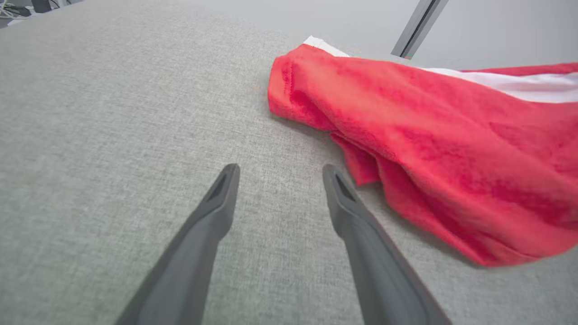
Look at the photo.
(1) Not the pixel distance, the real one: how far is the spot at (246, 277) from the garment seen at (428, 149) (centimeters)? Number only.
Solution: 12.2
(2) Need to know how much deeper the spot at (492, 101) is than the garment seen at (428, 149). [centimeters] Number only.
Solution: 2.7
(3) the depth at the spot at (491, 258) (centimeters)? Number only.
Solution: 12.2
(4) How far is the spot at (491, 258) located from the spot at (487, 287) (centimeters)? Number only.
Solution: 1.7
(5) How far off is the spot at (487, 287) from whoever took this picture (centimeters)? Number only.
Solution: 12.1
